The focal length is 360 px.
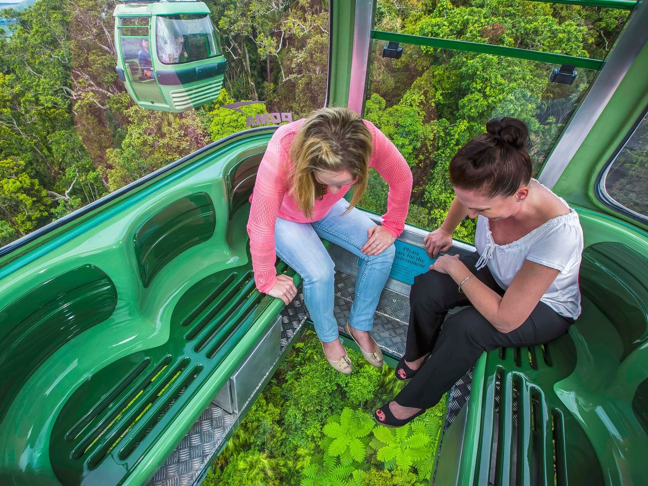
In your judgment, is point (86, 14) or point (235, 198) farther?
point (86, 14)

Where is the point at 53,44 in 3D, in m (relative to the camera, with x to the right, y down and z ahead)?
(-8.71, -6.39, 10.91)

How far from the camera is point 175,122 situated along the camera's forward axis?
43.1 ft

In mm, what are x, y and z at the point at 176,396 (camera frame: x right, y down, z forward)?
(-558, 577, 1326)

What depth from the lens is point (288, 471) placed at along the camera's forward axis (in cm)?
213

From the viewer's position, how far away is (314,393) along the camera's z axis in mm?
2335

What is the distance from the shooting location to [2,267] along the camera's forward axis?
1132mm

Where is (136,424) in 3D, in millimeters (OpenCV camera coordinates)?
(-670, 644, 1245)

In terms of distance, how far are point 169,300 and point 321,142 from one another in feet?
3.32

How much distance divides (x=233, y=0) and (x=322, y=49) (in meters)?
6.68

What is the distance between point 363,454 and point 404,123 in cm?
592

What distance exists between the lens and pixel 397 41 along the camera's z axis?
1.88 meters

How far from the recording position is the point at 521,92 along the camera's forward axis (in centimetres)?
203

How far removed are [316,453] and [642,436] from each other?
161 cm

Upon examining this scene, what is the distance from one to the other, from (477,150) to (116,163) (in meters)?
15.8

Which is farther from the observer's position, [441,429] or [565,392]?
[441,429]

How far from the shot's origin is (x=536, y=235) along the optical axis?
1.19 meters

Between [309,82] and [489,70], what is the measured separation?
4681 millimetres

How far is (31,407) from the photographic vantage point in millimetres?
1175

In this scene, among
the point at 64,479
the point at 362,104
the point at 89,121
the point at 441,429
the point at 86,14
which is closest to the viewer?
the point at 64,479

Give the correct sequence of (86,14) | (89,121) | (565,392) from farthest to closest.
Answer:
(89,121) → (86,14) → (565,392)

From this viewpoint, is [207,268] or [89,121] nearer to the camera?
[207,268]

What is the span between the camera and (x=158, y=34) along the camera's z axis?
15.6 ft
